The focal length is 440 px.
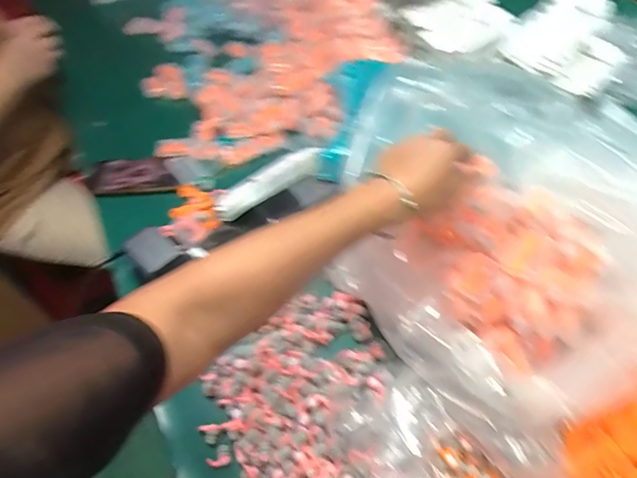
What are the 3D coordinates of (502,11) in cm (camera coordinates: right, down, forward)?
(34.4, -42.4, 82.9)

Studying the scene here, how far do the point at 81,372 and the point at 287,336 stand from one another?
1.016 feet

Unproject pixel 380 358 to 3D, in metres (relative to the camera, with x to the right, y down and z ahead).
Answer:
(0.074, 0.143, 0.531)

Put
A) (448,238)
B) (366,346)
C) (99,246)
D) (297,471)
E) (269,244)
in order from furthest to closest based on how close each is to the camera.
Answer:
1. (99,246)
2. (366,346)
3. (448,238)
4. (297,471)
5. (269,244)

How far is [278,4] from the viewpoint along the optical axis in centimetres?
94.2

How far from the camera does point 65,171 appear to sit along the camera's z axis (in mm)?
1014

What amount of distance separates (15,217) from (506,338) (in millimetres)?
974

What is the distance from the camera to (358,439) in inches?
17.55

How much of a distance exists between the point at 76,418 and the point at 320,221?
8.47 inches

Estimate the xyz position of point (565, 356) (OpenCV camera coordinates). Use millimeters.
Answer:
(246, 117, 441)

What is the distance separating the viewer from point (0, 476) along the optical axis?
0.21m

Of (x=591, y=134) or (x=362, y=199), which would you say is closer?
(x=362, y=199)

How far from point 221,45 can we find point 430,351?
2.570ft

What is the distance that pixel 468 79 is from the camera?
0.51 metres

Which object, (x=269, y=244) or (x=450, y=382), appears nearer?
(x=269, y=244)

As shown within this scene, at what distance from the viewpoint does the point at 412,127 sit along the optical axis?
500 mm

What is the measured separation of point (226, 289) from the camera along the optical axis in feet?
1.10

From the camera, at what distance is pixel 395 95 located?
49.1 cm

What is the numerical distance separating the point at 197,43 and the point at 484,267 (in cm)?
75.6

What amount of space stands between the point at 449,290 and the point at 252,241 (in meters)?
0.21

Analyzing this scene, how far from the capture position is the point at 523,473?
0.41m

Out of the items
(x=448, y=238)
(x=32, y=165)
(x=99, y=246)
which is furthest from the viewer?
(x=99, y=246)

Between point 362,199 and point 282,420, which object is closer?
point 362,199
